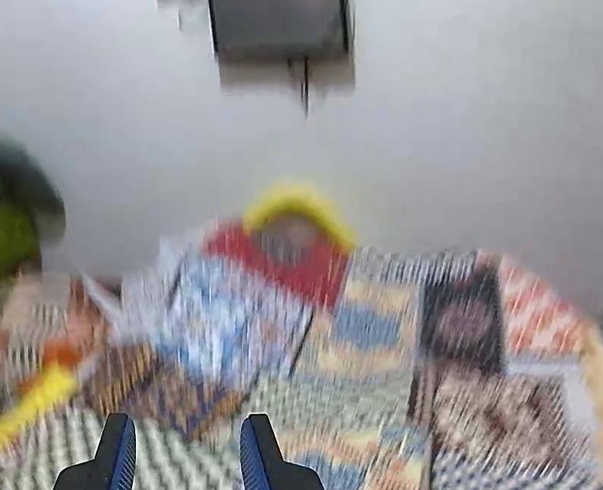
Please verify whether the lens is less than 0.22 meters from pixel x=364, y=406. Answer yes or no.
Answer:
No.
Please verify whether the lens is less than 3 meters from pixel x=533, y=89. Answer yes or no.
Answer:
Yes.
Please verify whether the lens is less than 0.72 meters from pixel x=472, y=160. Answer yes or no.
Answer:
No.
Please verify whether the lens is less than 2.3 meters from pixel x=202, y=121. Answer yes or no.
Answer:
Yes.
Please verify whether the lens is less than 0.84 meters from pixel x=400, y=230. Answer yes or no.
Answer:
No.
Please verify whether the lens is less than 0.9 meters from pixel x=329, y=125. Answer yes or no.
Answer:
No.
